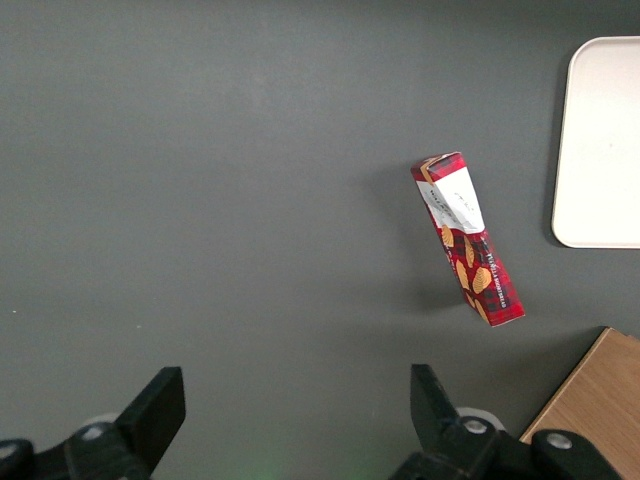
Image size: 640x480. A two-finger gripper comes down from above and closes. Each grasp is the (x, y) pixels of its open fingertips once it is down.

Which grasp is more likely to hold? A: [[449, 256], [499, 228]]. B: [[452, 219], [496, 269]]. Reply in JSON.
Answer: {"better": "A", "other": "too_narrow"}

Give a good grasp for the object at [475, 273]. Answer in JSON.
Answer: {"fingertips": [[433, 228], [492, 202]]}

